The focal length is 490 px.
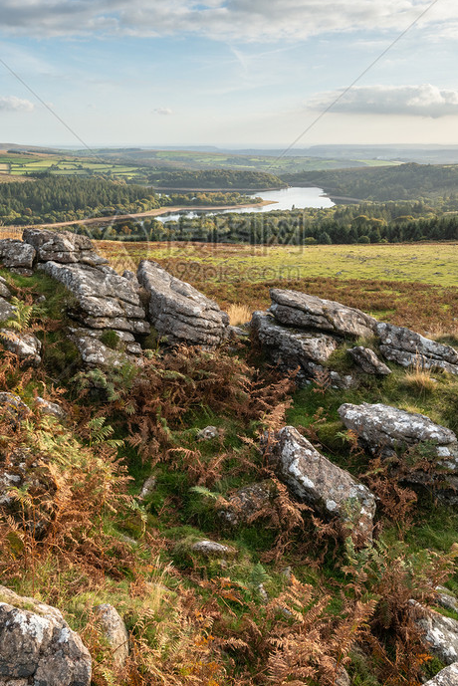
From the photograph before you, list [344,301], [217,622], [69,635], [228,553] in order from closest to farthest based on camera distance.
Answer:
[69,635], [217,622], [228,553], [344,301]

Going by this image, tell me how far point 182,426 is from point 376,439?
4189 millimetres

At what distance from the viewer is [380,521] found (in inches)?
403

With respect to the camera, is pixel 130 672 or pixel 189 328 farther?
pixel 189 328

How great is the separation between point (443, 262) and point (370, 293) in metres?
24.4

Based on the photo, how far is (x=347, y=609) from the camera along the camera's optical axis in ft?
25.4

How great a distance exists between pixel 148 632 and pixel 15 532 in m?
2.27

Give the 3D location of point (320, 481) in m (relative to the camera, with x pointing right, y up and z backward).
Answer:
(1.64, -2.42, -10.03)

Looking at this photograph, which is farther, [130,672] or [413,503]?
[413,503]

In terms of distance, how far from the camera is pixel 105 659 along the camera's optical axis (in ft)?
18.2

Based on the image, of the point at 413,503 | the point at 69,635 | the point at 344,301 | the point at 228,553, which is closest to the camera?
the point at 69,635

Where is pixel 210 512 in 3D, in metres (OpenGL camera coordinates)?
(-0.40, -2.96, -9.84)

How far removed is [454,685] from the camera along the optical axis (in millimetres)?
6641

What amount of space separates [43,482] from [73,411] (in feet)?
8.94

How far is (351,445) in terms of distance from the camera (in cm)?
1143

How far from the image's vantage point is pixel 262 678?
6.88 m

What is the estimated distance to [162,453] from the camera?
1077 cm

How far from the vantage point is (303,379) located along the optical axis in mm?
13707

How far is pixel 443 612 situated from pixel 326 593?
1858mm

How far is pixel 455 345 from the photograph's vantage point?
1679 cm

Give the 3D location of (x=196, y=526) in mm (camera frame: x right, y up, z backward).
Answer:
(-644, -3154, -9688)

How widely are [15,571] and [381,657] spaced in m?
5.05

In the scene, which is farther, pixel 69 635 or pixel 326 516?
pixel 326 516
